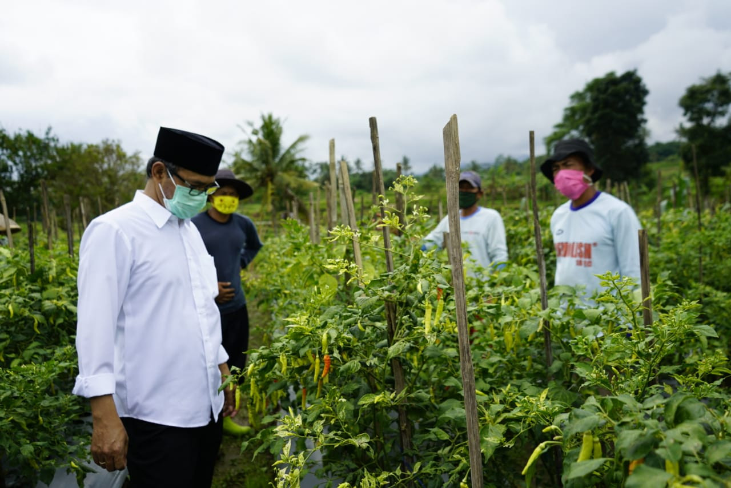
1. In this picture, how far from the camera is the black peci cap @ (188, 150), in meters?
1.70 meters
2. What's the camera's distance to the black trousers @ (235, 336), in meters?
2.94 meters
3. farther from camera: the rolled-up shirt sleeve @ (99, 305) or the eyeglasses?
The eyeglasses
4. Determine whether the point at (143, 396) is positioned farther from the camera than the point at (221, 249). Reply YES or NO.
NO
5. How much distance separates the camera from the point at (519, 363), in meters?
1.65 meters
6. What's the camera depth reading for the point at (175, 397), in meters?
1.58 meters
